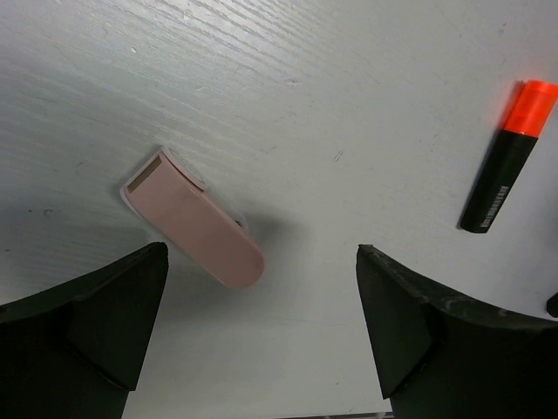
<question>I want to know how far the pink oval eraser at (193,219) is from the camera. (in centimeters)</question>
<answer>Roughly 13.7 centimeters</answer>
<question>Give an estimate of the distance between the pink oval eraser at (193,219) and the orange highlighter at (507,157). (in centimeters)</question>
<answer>Roughly 21.0 centimeters</answer>
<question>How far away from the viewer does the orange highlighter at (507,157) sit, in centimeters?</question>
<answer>Roughly 22.4 centimeters</answer>
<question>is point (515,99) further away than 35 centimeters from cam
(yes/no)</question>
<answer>No</answer>
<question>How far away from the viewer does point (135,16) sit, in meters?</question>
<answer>Roughly 0.130 meters</answer>
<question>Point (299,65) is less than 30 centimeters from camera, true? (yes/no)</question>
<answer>Yes</answer>
